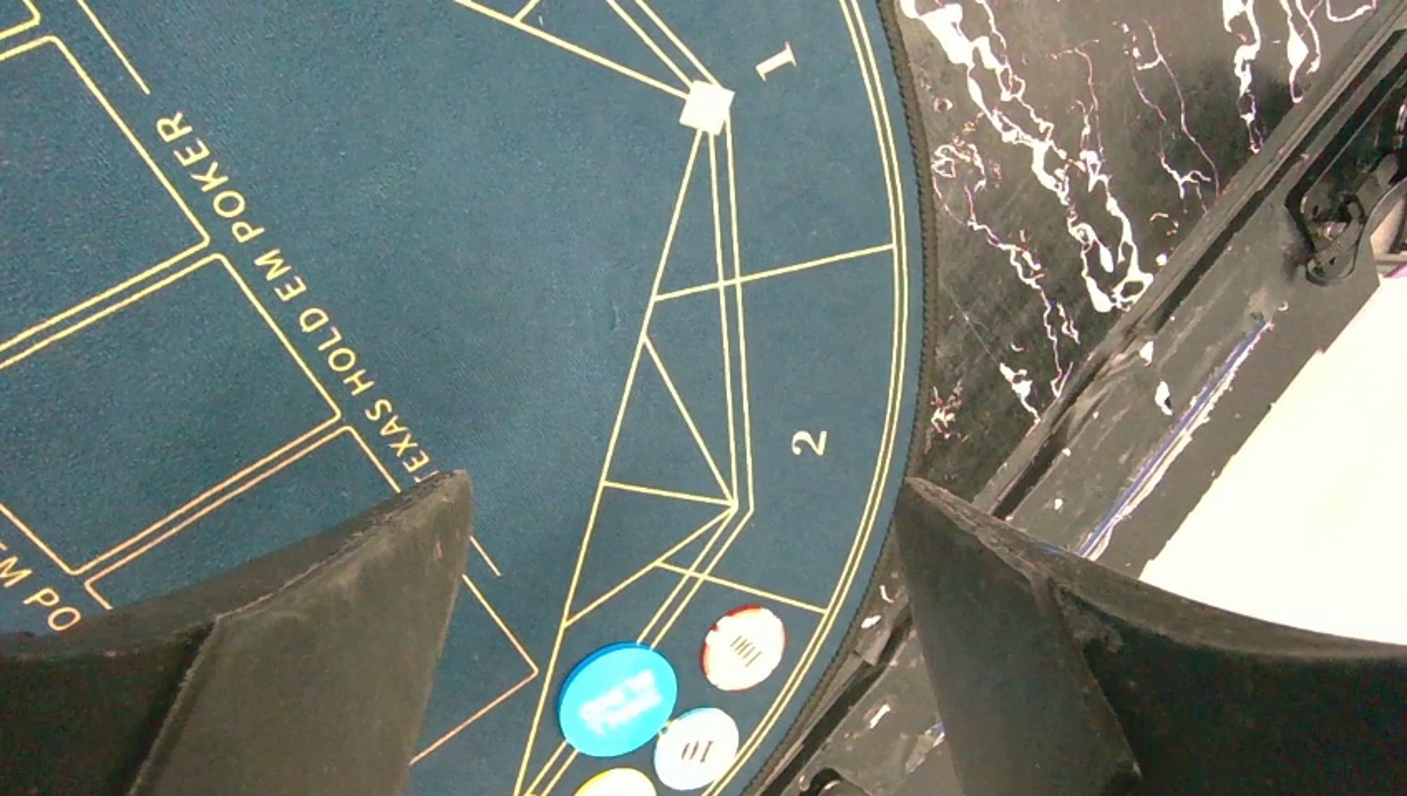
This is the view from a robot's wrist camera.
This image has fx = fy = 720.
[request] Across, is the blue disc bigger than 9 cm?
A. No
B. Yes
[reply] A
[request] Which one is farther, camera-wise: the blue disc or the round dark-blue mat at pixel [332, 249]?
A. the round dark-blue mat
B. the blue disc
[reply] B
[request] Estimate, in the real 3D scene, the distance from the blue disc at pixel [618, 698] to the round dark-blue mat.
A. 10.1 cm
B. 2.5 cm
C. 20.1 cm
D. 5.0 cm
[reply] C
